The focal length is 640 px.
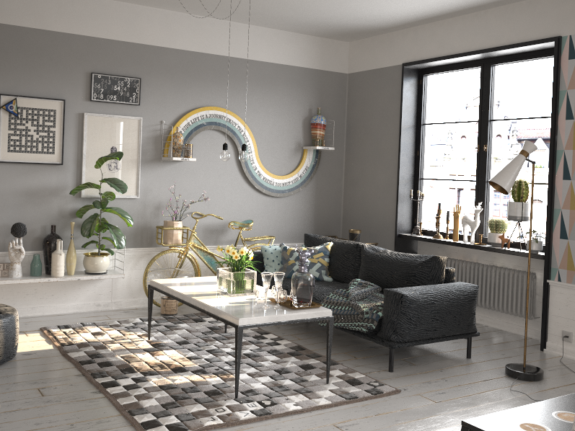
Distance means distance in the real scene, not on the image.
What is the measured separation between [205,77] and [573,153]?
11.7 feet

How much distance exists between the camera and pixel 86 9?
19.2 ft

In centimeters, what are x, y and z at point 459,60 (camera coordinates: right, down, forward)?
(171, -154, 637)

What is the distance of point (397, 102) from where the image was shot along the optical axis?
695 centimetres

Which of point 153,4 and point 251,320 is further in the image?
point 153,4

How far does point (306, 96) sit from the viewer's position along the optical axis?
24.0ft

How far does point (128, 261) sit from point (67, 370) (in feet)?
6.71

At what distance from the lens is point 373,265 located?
5.57 m

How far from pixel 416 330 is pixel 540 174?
3902 centimetres

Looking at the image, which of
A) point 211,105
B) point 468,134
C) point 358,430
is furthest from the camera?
point 468,134

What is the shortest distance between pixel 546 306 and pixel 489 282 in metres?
0.78

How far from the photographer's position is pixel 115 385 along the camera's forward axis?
402 cm

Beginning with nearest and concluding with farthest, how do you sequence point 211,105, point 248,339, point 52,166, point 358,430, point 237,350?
point 358,430 → point 237,350 → point 248,339 → point 52,166 → point 211,105

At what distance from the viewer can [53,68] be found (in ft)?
18.8

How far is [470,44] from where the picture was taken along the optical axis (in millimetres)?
6117

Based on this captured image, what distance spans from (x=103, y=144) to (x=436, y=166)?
143 feet

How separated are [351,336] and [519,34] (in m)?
3.04

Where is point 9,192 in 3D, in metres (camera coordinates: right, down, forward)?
(-2.49, -0.21, 5.60)

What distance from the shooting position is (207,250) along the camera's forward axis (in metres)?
6.52

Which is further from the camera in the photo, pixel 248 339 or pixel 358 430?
pixel 248 339

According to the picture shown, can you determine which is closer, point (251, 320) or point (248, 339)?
point (251, 320)

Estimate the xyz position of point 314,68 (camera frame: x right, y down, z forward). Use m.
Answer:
(0.31, -1.70, 7.35)

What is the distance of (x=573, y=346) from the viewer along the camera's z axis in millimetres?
5318
